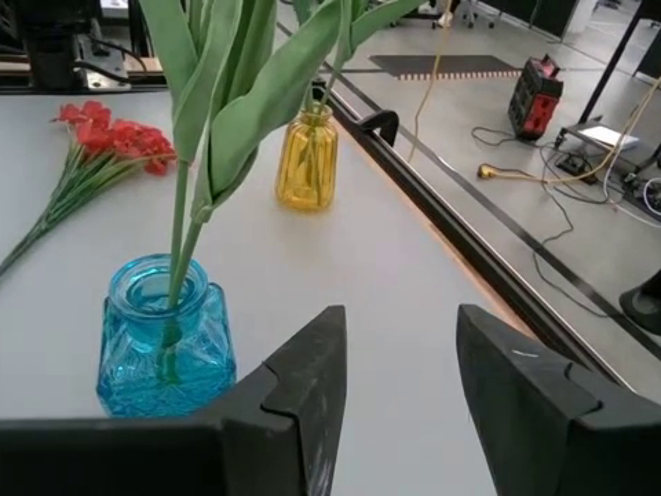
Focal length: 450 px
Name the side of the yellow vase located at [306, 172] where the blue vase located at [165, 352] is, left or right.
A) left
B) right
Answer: A)
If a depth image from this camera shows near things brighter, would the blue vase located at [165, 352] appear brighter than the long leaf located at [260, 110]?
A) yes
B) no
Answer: B)
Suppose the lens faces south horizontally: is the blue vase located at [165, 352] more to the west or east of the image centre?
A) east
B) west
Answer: A)
